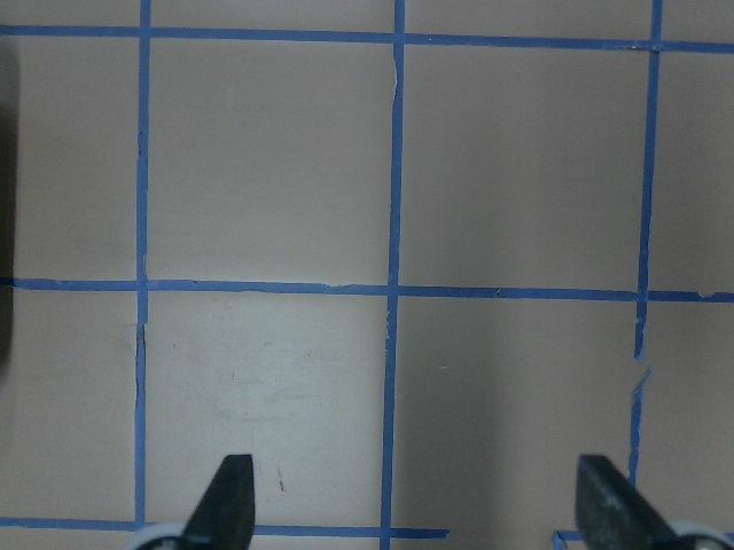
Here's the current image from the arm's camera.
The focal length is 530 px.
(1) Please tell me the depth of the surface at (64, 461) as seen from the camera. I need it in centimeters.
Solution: 50.9 cm.
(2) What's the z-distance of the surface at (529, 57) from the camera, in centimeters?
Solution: 49.6 cm.
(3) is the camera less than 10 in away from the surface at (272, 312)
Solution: No.
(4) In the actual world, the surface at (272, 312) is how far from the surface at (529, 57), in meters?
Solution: 0.340 m.
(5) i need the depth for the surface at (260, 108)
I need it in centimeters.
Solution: 49.6 cm.
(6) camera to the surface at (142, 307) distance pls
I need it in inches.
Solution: 19.8 in.
